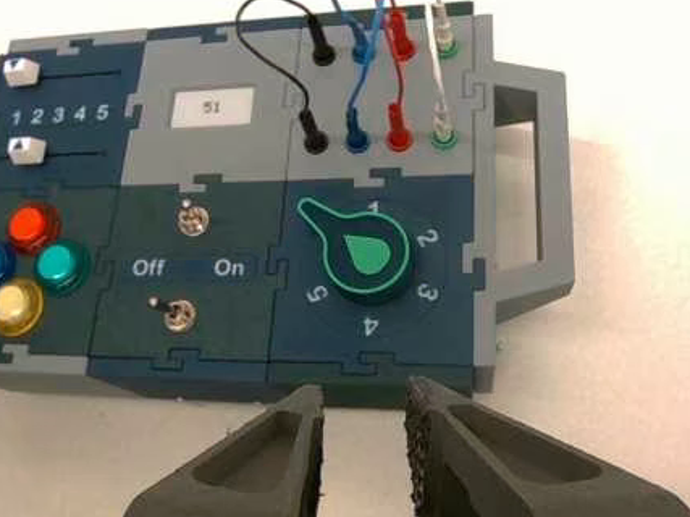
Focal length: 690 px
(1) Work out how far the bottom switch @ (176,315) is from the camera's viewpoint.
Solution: 355 millimeters
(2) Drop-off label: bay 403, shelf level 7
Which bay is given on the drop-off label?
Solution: Bay 403
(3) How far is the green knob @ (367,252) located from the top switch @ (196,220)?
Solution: 105 millimeters
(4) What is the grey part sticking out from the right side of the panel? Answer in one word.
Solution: Handle
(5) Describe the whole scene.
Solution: A modular control panel in blue, green and grey sits on a pale surface, with sliders, coloured buttons, toggle switches, a rotary knob and plugged-in cables. A grey handle sticks out from its right side. Two dark gripper fingers reach in from the bottom of the view.
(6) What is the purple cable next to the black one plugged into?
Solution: The cable next to the black one is blue, not purple, and it is plugged into a blue socket.
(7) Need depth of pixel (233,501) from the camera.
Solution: 82 millimeters
